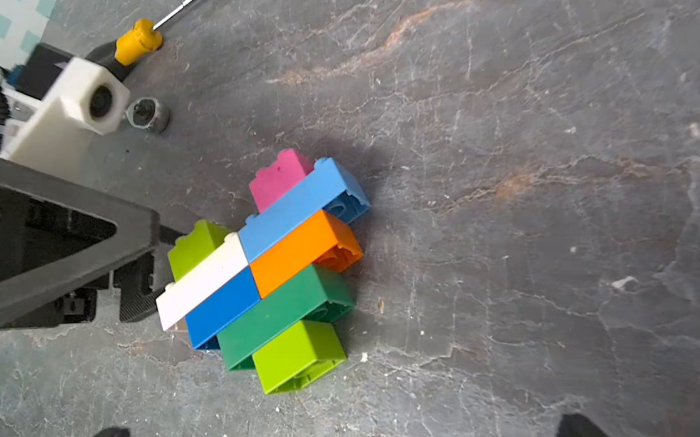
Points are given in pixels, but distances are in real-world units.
the spot at (x=579, y=105) → the spot at (x=674, y=308) length:
8.4 centimeters
camera depth of the spot at (x=217, y=415):
24.5 centimeters
Euclidean distance the spot at (x=642, y=14) to the spot at (x=31, y=302):
27.8 centimeters
the spot at (x=70, y=406) depth value:
32.3 centimeters
the spot at (x=217, y=415) ↔ the spot at (x=353, y=19) distance:
24.3 centimeters
viewer distance to the spot at (x=579, y=105):
18.7 centimeters
the spot at (x=31, y=302) or the spot at (x=353, y=19) farther away:
The spot at (x=353, y=19)
the spot at (x=674, y=308) camera distance:
15.3 centimeters
